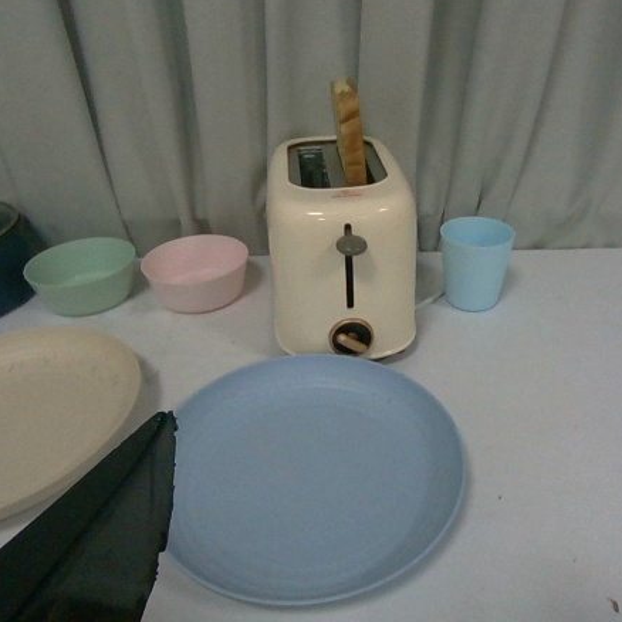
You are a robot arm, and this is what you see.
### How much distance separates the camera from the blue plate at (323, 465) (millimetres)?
Approximately 420mm.

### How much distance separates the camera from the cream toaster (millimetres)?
Approximately 446mm.

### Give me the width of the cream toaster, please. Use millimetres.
Approximately 125mm.

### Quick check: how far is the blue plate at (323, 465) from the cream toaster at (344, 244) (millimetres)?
Approximately 168mm.

